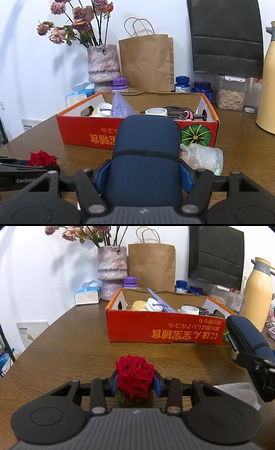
[INFO] pixel (109,41) camera depth: 0.657 meters
[INFO] camera depth of the brown paper bag at pixel (145,64): 0.570 meters
[INFO] the open orange-red cardboard box at pixel (92,128)/the black paper bag at pixel (227,40) farther from lens: The black paper bag
[INFO] point-to-point distance the navy zip case at pixel (145,163)–the brown wooden counter at pixel (261,163): 0.249 meters
[INFO] larger camera distance the navy zip case at pixel (145,163) or pixel (225,148): Pixel (225,148)
[INFO] the mottled pink vase at pixel (103,64) / the open orange-red cardboard box at pixel (92,128) distance: 0.353 meters
